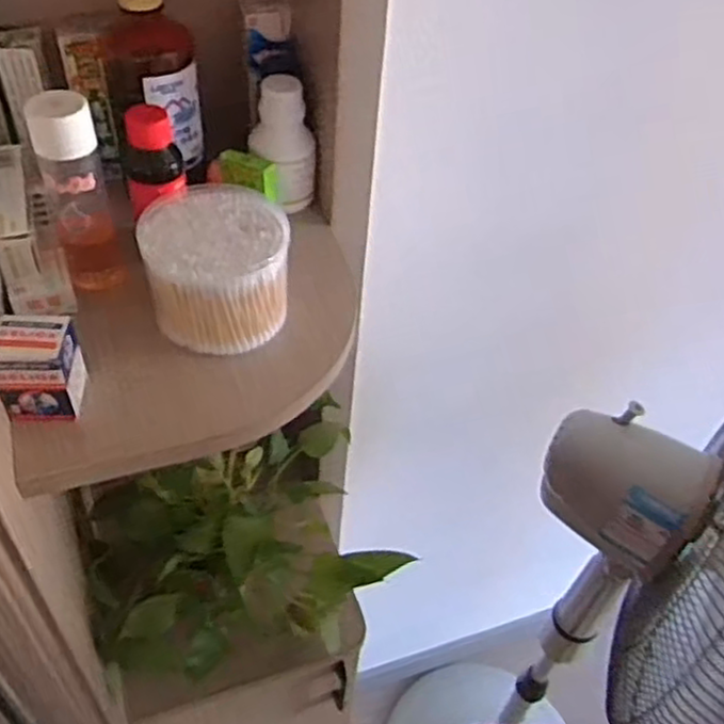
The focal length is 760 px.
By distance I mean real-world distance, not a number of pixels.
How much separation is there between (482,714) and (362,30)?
1.289 meters

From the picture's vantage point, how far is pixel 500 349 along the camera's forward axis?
4.122 feet

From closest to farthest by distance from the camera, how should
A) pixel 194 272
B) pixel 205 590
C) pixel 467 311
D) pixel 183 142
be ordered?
pixel 194 272 < pixel 183 142 < pixel 205 590 < pixel 467 311

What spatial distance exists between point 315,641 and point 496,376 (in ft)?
2.049

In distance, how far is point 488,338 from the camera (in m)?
1.257

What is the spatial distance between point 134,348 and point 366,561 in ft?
1.000

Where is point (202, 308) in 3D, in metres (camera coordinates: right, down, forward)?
(-0.107, -0.035, 0.507)

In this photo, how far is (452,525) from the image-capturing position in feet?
4.625

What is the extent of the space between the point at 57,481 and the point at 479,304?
2.857ft

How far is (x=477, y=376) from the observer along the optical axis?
1303mm

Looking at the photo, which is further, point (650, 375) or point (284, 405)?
point (650, 375)

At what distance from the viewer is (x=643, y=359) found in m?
1.074

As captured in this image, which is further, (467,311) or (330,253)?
(467,311)

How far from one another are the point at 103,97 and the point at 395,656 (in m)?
1.204

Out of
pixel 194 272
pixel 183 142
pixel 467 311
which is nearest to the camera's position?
pixel 194 272

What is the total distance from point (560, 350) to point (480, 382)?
0.168 meters

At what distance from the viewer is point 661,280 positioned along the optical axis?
0.988 m

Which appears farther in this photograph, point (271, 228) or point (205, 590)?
point (205, 590)

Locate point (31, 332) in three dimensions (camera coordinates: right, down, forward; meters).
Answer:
(-0.200, -0.018, 0.461)

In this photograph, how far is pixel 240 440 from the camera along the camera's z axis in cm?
51.2

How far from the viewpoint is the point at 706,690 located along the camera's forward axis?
635 millimetres

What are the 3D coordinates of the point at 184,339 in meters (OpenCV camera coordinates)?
(-0.125, -0.016, 0.535)

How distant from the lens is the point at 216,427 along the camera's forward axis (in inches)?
20.04
